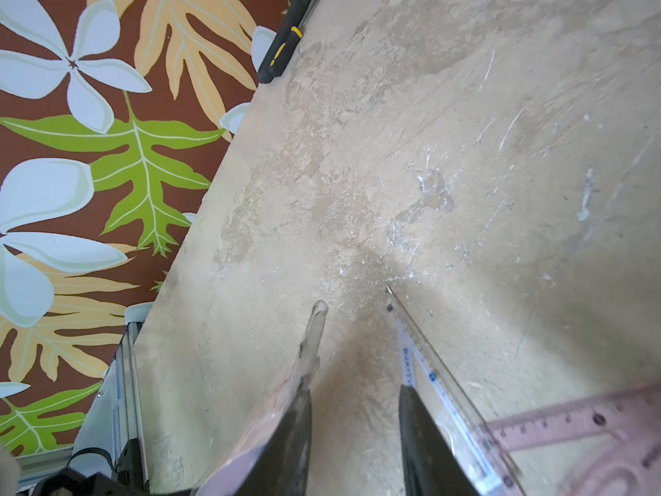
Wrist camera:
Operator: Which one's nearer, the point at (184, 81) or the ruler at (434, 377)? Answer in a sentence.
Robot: Comparing the point at (184, 81) with the ruler at (434, 377), the nearer to the camera is the ruler at (434, 377).
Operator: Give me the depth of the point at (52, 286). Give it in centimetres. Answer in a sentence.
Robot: The distance between the lens and the point at (52, 286) is 46.4cm.
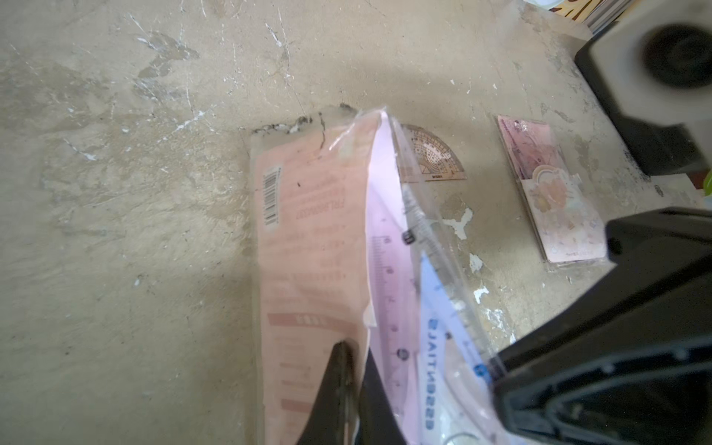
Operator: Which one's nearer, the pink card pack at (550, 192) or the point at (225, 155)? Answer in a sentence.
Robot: Comparing the pink card pack at (550, 192) with the point at (225, 155), the nearer to the camera is the point at (225, 155).
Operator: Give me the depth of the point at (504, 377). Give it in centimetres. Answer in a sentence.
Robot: The distance between the lens and the point at (504, 377) is 8.2cm.
